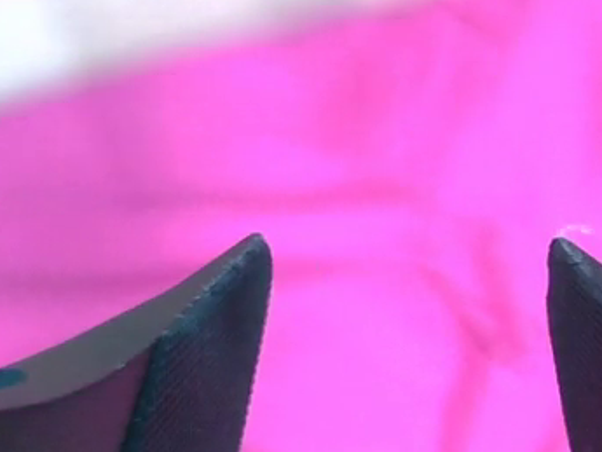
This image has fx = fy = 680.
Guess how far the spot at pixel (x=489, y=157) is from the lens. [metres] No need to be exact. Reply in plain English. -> The distance from the camera to the spot at pixel (x=489, y=157) is 0.33 m.
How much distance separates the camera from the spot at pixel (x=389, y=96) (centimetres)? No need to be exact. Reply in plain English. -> Looking through the camera, the spot at pixel (x=389, y=96) is about 31 cm away.
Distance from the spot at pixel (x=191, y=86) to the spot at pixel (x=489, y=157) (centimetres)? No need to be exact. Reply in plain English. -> The distance from the spot at pixel (x=489, y=157) to the spot at pixel (x=191, y=86) is 15 cm.
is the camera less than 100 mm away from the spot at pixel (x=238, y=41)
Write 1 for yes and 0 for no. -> 0
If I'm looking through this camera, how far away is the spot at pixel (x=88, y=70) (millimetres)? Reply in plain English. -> The estimated depth of the spot at pixel (x=88, y=70) from the camera is 276 mm.
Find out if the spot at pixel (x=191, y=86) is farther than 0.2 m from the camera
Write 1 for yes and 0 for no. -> 1
